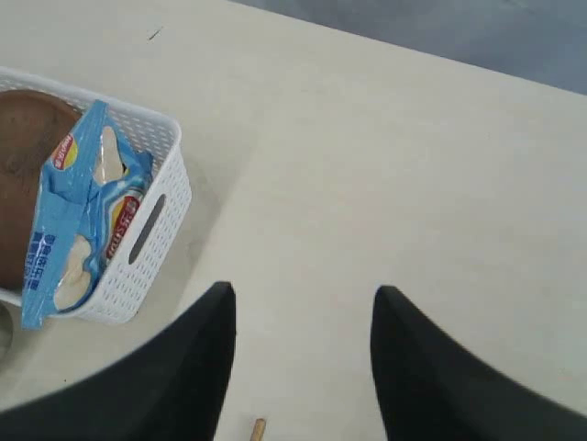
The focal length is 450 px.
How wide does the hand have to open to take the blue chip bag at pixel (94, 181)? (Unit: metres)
0.054

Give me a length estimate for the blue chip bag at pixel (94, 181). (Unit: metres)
0.113

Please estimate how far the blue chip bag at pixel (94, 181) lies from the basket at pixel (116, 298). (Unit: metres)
0.089

